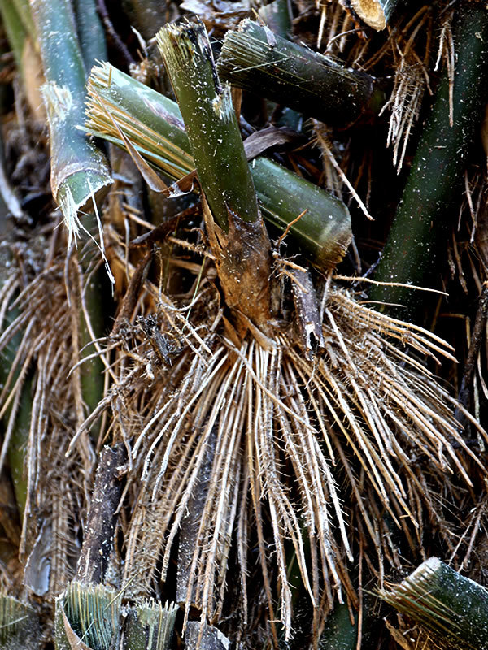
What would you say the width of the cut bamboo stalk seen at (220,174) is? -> around 4.1 cm
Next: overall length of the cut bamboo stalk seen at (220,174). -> around 26.0 cm
